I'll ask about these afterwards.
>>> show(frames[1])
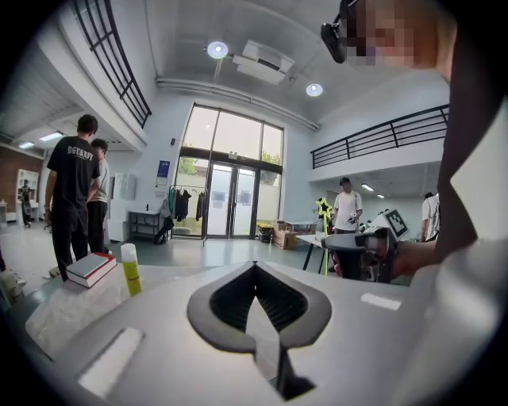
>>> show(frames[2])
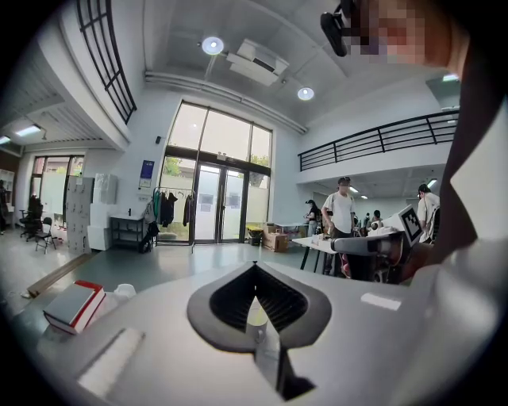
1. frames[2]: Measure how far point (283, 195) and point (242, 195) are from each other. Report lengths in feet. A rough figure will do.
About 5 feet
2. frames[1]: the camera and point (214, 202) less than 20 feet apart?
Yes
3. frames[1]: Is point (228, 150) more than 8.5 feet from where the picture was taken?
Yes
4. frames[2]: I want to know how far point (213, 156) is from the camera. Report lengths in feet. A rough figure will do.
About 11 feet
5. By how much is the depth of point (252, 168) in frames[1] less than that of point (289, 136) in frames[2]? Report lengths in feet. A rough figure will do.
2 feet
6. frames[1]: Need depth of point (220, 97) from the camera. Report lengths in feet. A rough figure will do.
About 11 feet
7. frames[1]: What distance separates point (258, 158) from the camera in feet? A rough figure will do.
About 13 feet
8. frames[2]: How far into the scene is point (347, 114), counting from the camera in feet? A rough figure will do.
About 9 feet
